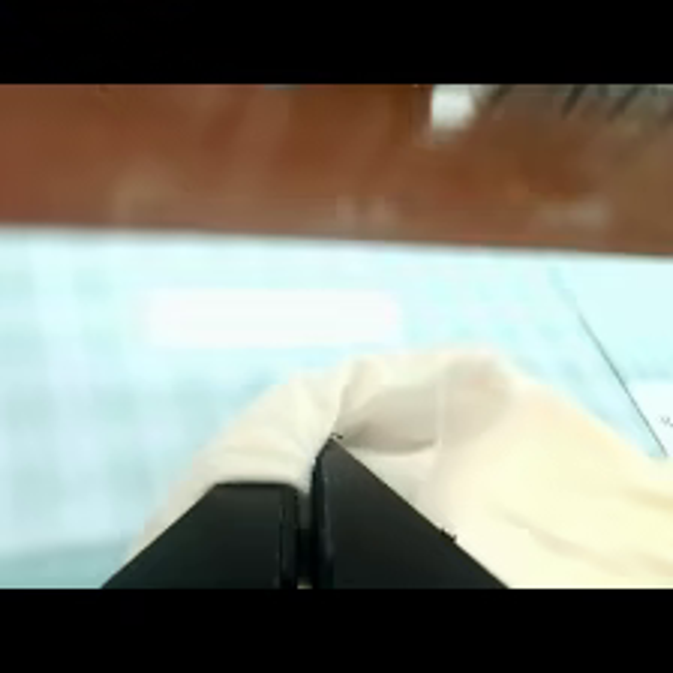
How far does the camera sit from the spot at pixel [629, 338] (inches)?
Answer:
approx. 42.8 inches
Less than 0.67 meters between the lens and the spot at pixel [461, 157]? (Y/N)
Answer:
N
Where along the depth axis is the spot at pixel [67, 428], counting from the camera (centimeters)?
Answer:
approx. 63.9 centimeters
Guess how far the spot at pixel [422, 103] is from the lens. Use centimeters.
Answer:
approx. 128.8 centimeters
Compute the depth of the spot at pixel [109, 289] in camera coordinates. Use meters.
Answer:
approx. 0.759 meters
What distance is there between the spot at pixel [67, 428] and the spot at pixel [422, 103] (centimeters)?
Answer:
approx. 92.1 centimeters
